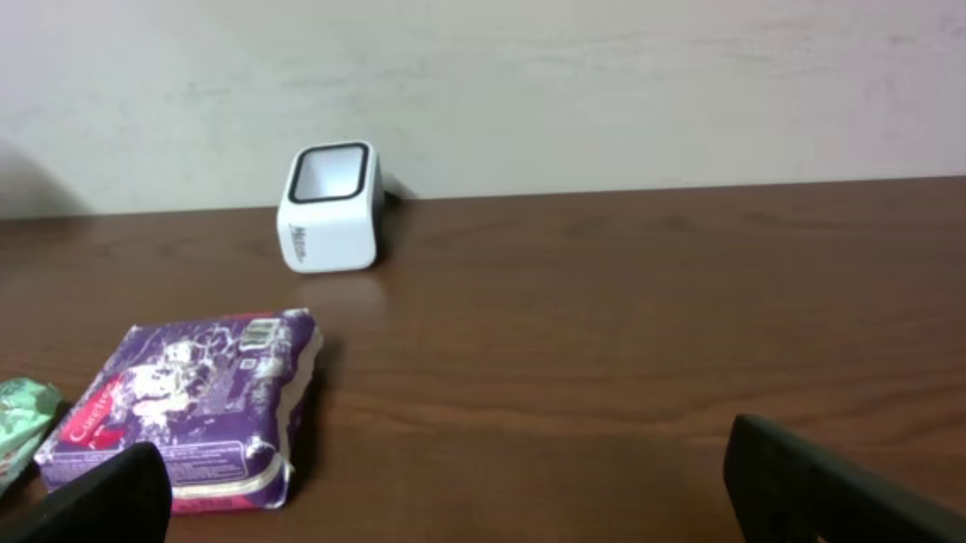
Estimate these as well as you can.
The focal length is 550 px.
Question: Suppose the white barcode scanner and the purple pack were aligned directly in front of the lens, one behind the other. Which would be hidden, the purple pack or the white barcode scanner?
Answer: The white barcode scanner

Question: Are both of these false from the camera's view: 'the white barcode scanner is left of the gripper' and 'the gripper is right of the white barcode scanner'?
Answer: No

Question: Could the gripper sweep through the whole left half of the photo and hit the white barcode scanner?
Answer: Yes

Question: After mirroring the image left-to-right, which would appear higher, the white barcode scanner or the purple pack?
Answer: The white barcode scanner

